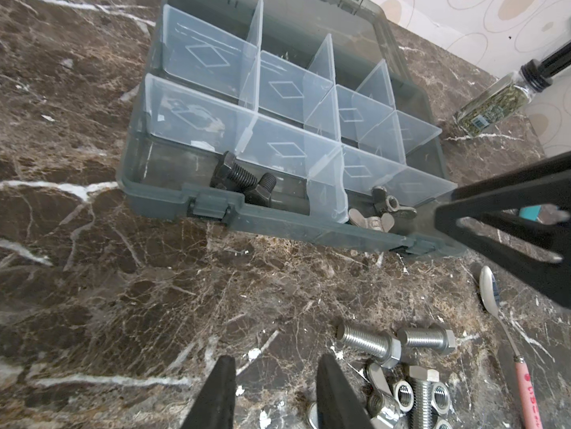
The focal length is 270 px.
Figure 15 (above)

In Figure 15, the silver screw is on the right.
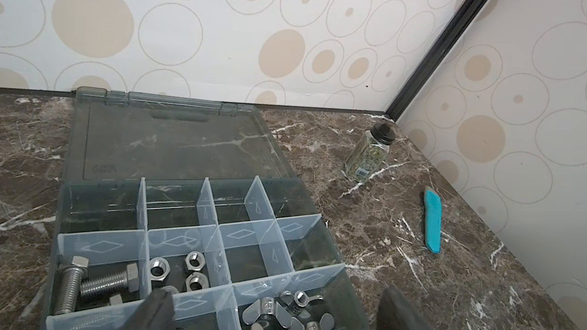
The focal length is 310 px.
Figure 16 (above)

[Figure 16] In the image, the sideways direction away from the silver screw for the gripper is right.
